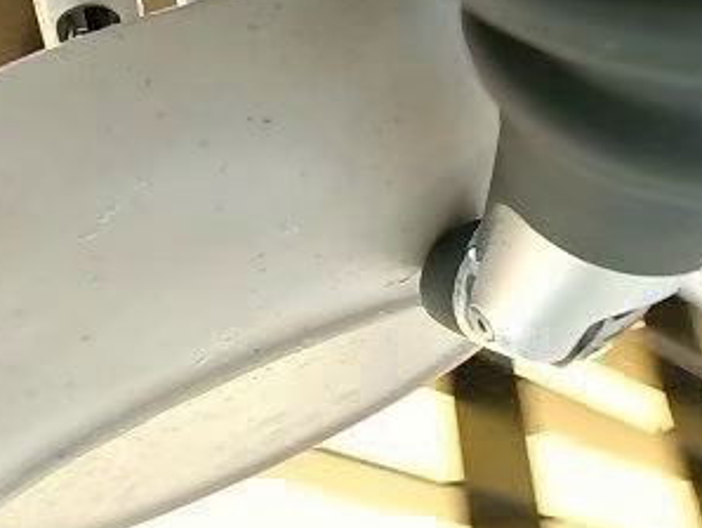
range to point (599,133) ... 0.064 m.
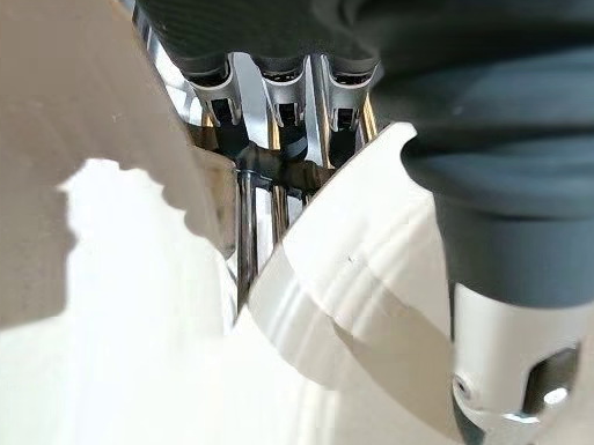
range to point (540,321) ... 0.052 m.
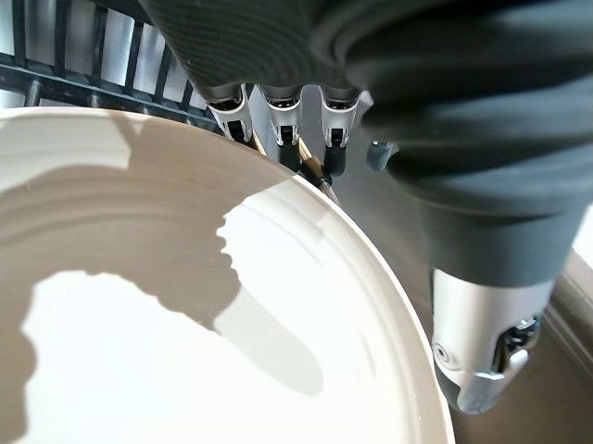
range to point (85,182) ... 0.116 m.
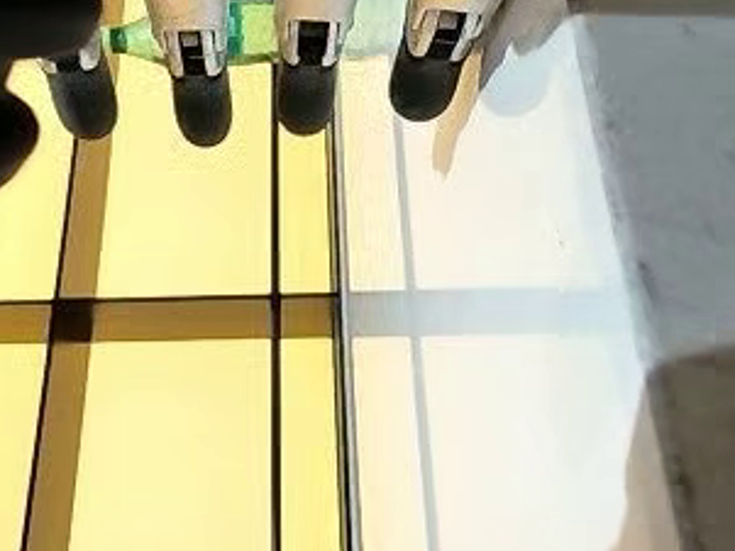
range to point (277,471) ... 0.572 m.
